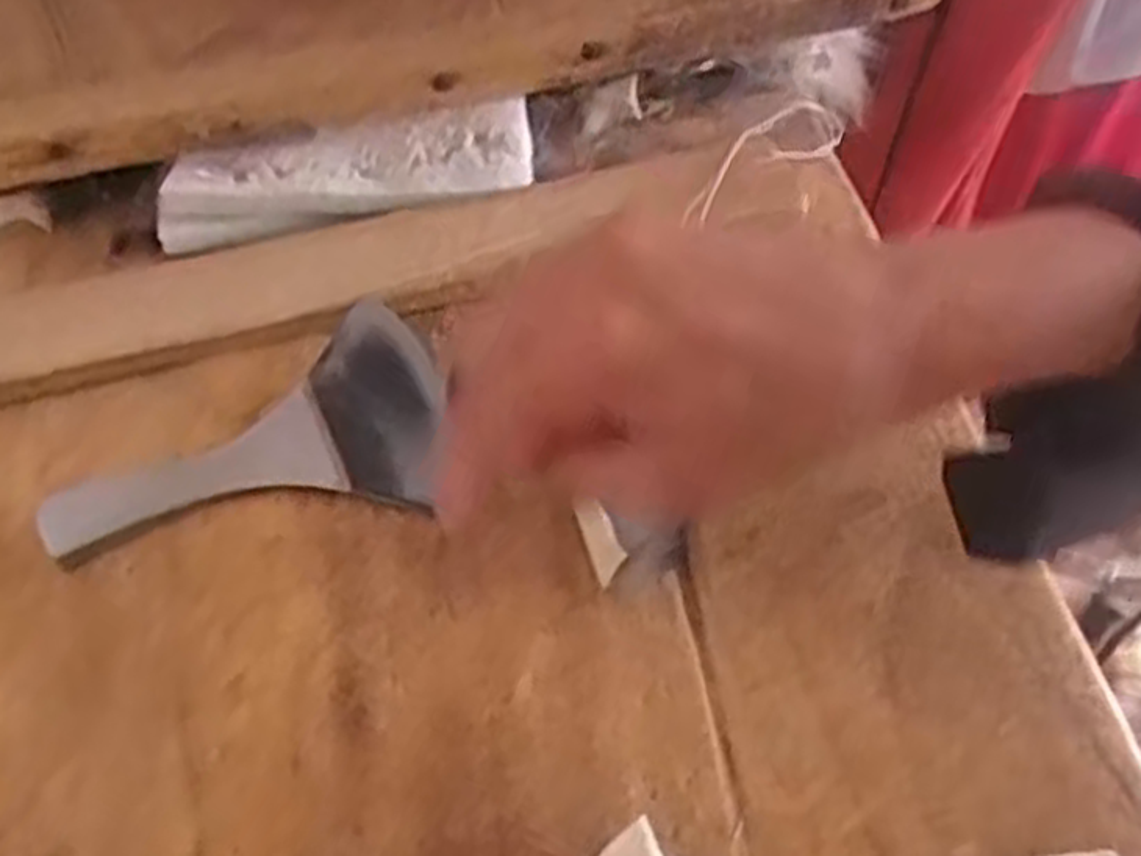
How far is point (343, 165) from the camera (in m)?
0.468
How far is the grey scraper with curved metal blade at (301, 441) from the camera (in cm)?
40.4
